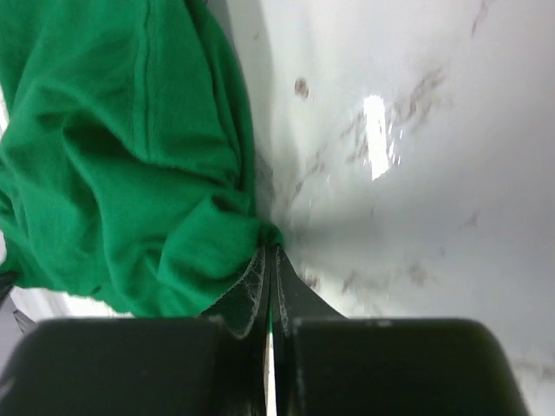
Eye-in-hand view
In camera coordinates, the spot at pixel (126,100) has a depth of 11 cm.
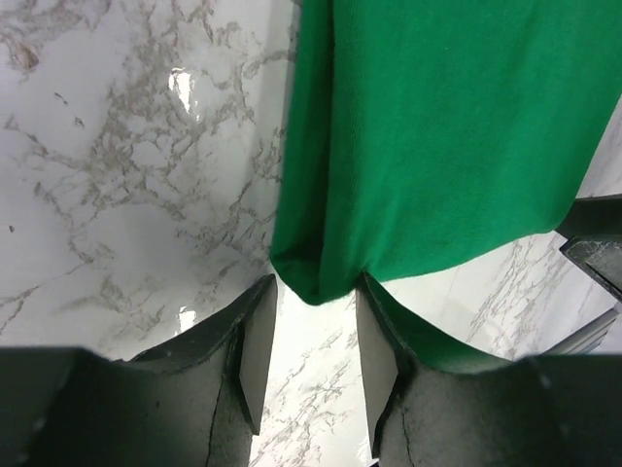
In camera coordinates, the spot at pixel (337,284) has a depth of 14 cm.
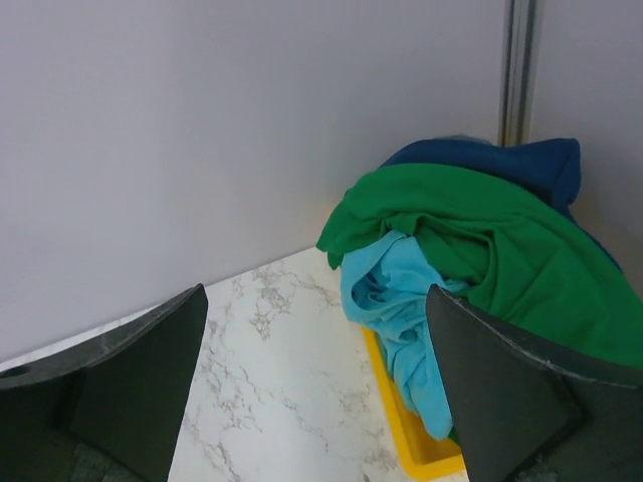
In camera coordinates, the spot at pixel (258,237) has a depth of 61 cm.
